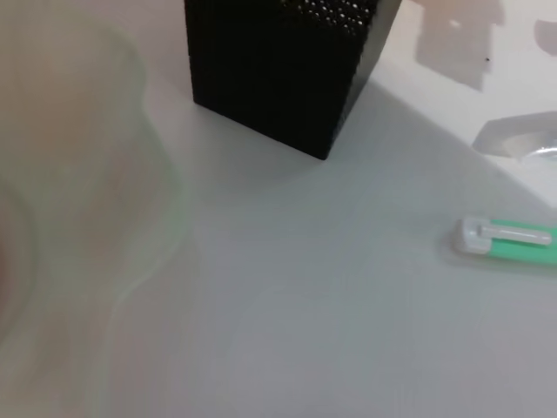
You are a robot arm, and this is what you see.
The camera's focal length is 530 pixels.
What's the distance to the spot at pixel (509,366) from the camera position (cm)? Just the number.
21.3
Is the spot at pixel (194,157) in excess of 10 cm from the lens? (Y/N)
Y
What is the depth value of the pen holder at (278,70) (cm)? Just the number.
21.0
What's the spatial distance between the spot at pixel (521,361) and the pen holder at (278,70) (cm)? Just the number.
15.1
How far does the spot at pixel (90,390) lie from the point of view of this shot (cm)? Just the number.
20.1
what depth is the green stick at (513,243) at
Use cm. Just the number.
22.9
